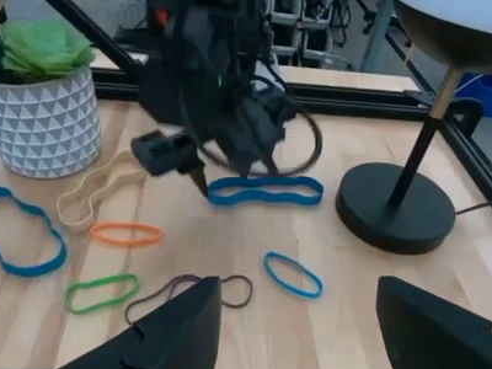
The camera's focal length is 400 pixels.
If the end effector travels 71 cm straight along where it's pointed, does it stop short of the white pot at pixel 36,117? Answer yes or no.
no

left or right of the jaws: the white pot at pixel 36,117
left

